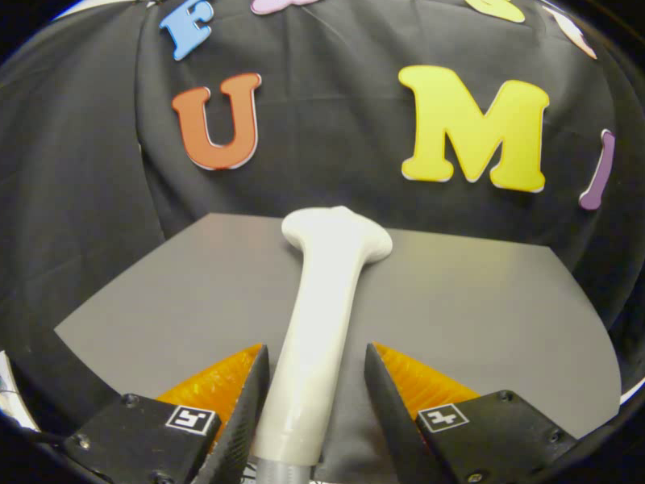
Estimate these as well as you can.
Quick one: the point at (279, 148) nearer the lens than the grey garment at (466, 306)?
Nope.
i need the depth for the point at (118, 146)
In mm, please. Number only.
517
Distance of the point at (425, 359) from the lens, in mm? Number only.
142
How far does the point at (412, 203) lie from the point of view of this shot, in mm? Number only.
564
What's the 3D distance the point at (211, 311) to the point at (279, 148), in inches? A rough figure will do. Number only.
19
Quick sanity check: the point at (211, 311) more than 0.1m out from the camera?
Yep.
